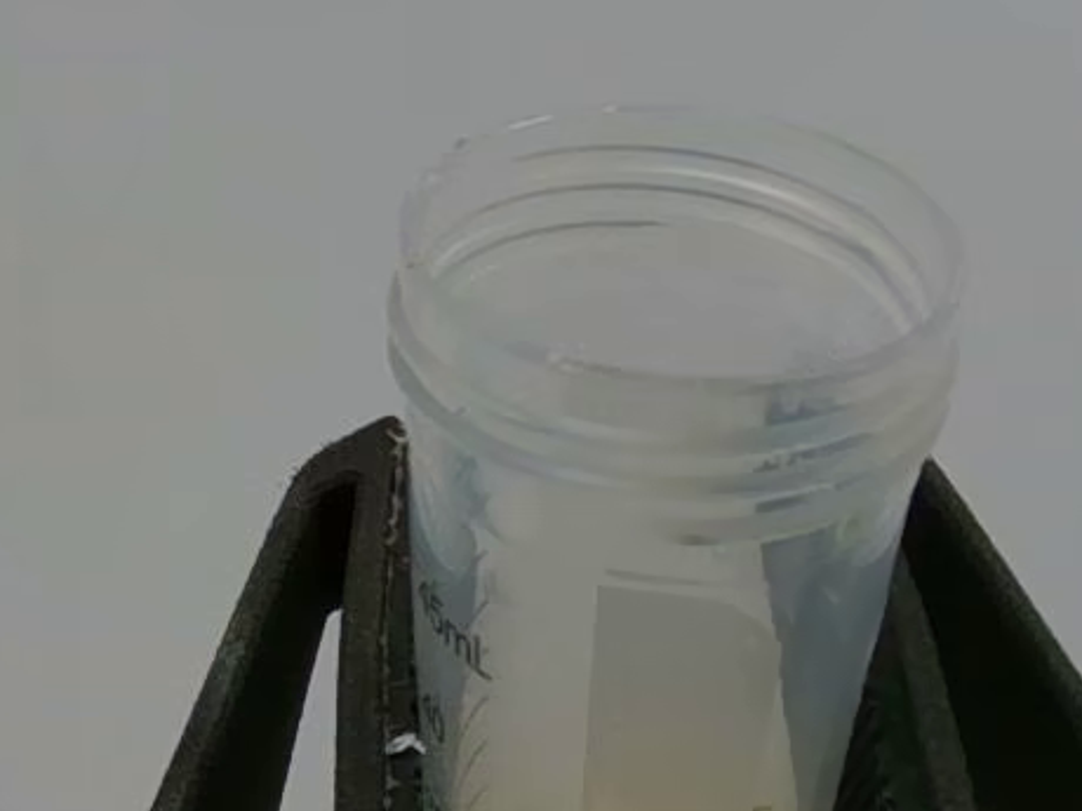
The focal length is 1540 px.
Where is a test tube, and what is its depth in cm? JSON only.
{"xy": [591, 396], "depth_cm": 8.7}
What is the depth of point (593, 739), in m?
0.10
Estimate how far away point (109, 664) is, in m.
0.42
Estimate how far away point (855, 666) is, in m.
0.10
